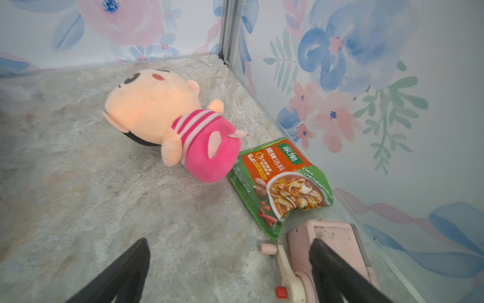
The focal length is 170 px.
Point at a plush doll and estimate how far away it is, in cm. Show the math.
Pixel: (168, 118)
Edge pixels: (124, 81), (234, 164)
Span in pixels = √((234 - 124)² + (164 - 81)²) = 138 px
Real span ≈ 17.0 cm
Depth = focal length · real span / span in pixels = 170 · 17.0 / 138 = 20.9 cm
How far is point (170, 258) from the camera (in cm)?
19.3
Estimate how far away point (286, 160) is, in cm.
28.8
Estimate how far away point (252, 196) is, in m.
0.235
